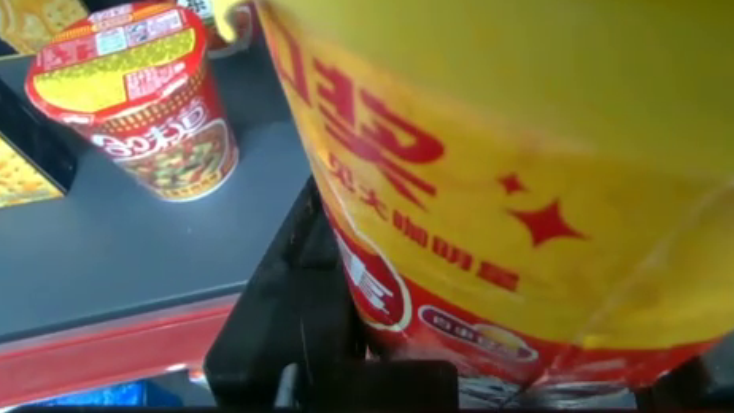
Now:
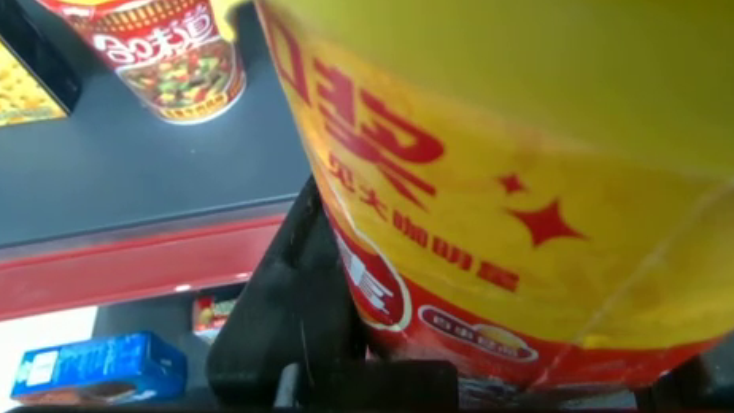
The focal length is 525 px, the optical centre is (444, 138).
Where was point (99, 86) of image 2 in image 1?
[94, 166]
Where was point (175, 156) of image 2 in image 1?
[171, 235]
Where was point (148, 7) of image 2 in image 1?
[145, 110]
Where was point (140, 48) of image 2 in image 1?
[137, 144]
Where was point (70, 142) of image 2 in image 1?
[67, 221]
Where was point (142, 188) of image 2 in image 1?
[140, 270]
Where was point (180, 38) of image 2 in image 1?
[175, 131]
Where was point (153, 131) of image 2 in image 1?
[149, 210]
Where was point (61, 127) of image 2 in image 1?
[58, 206]
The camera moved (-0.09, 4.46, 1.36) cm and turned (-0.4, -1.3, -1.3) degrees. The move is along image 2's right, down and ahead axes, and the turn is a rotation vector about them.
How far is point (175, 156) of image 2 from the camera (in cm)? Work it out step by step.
Match in image 1: (171, 235)
Lens distortion: small
Without the rotation = (171, 235) rotated by (0.4, 1.3, 1.3) degrees = (184, 224)
Disparity in y = 224 - 156 = 68 px
Pixels from centre = 224 - 138 = 86 px
Depth = (focal length * move down - pixels from centre * move ahead) / disparity = (525 * 4.46 - 86 * 1.36) / 68 = (2341.5 - 116.96) / 68 = 2224.54 / 68 = 32.7 cm
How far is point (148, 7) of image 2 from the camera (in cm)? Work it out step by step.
Match in image 1: (145, 110)
Lens distortion: small
Without the rotation = (145, 110) rotated by (0.4, 1.3, 1.3) degrees = (161, 100)
Disparity in y = 100 - 7 = 93 px
Pixels from centre = 100 - 138 = -38 px
Depth = (focal length * move down - pixels from centre * move ahead) / disparity = (525 * 4.46 - (-38) * 1.36) / 93 = (2341.5 - (-51.68)) / 93 = 2393.18 / 93 = 25.7 cm
